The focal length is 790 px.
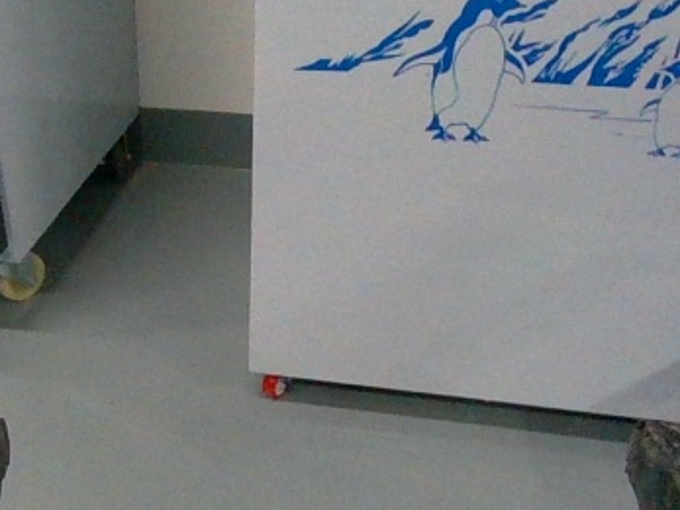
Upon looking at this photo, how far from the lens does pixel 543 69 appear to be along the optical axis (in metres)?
0.64

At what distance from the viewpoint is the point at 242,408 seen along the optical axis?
924 mm

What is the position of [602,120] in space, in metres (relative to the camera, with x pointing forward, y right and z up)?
(0.659, 0.209, 0.107)

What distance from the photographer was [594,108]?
65.5 centimetres

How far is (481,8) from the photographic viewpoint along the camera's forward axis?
627 mm

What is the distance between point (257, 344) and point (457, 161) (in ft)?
0.84

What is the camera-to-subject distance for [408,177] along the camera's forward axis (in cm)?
69.4

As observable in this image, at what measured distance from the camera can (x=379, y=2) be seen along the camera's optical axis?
632mm

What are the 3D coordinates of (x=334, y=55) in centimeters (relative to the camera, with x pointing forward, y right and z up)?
(65.3, -0.6, 16.3)

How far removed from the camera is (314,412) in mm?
899

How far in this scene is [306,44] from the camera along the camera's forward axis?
0.65m

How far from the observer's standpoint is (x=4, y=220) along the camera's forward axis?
0.84 m

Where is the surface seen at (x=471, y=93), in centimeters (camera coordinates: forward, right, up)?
(65.8, 10.5, 13.1)
